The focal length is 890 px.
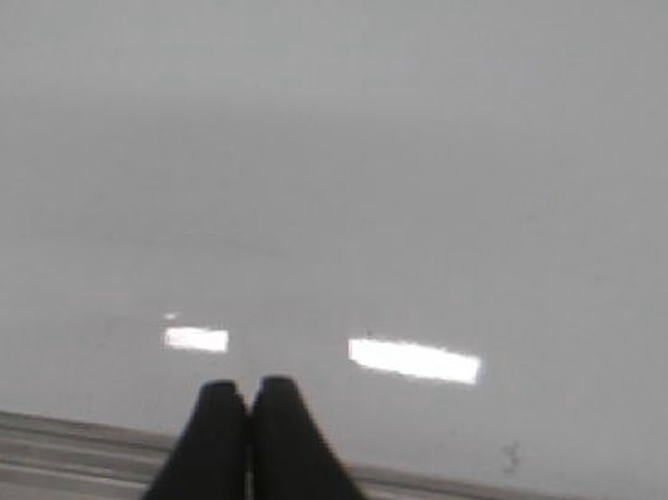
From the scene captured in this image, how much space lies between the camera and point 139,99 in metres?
0.16

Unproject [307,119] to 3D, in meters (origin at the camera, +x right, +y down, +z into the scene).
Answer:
(-0.005, -0.024, 0.164)

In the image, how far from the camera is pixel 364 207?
16.4 centimetres

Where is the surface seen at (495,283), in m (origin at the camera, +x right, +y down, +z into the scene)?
(0.029, 0.006, 0.166)

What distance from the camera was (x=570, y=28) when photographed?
16.8 centimetres

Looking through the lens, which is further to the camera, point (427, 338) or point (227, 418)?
point (427, 338)

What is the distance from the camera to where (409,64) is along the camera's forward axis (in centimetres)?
16.6

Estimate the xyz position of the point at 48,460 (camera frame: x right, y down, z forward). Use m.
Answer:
(-0.049, 0.036, 0.153)

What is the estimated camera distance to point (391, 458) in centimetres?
16.2

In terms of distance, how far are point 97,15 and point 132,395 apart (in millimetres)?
70

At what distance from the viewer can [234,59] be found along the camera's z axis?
163 millimetres

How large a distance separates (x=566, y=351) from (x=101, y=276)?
3.33 inches

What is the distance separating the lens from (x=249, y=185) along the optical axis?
16.2 centimetres

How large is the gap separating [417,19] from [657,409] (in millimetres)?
82

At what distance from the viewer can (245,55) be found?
0.16 meters

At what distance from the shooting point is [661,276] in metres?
0.17

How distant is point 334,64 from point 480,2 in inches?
1.16

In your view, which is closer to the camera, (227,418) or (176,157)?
(227,418)

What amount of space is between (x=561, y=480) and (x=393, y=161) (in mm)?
63

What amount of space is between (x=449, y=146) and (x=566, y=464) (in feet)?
0.20
